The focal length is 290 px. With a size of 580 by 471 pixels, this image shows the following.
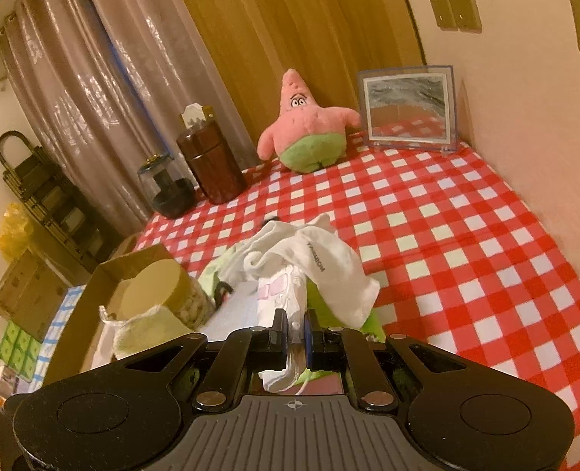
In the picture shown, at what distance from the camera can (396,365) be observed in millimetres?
78

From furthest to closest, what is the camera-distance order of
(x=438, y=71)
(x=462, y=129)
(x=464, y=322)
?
(x=462, y=129), (x=438, y=71), (x=464, y=322)

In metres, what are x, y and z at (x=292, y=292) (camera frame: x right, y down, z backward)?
(0.001, 0.032, -0.162)

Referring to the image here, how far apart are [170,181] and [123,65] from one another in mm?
1320

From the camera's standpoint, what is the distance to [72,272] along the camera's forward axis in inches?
67.58

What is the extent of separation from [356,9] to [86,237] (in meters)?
2.429

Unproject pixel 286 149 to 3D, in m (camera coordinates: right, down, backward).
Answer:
(-0.007, -0.190, -0.611)

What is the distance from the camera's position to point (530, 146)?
0.939 feet

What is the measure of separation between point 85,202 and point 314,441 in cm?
264.9

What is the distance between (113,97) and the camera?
1415 mm

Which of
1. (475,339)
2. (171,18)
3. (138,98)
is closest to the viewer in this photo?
(475,339)

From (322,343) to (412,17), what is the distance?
2.516ft

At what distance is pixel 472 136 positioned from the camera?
0.483m

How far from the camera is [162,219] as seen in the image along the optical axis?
77.1 centimetres

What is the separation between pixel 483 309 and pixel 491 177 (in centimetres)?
27.2

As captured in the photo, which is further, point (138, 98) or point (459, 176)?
point (138, 98)

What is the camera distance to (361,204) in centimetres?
48.6

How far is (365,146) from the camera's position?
0.646 meters

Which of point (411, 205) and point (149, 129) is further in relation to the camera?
point (149, 129)

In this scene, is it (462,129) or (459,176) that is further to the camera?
(462,129)

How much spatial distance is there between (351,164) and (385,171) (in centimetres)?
9.0

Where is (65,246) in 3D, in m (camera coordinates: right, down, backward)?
(-1.737, 0.059, -1.713)

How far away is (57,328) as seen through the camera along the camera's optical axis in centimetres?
112.7
